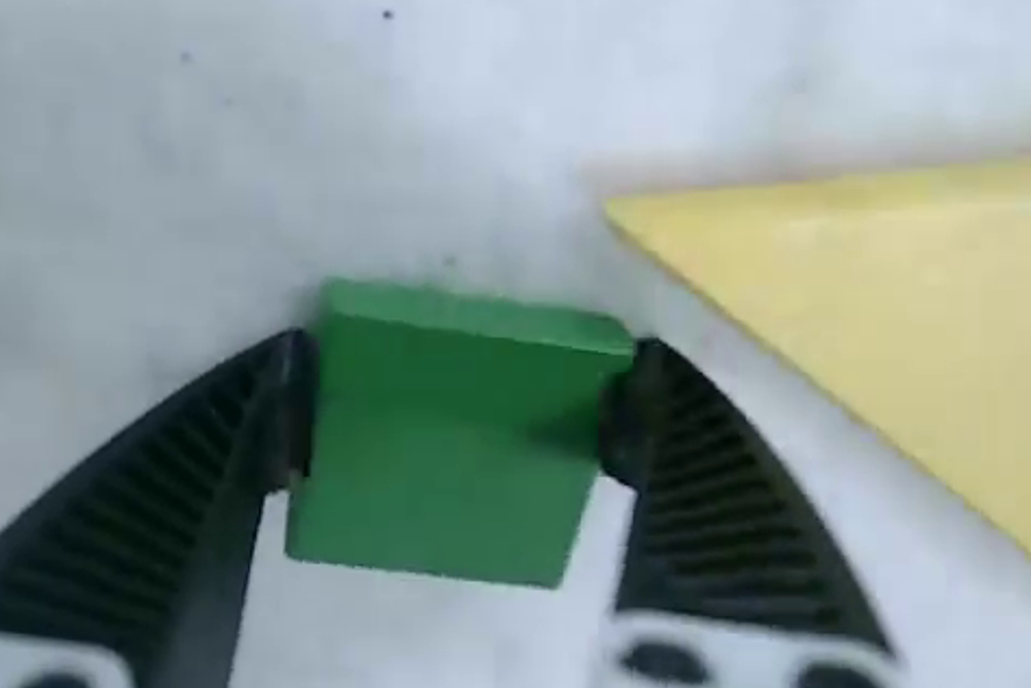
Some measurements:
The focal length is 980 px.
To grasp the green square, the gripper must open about 3.3 cm.
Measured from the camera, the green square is 11.4 cm away.
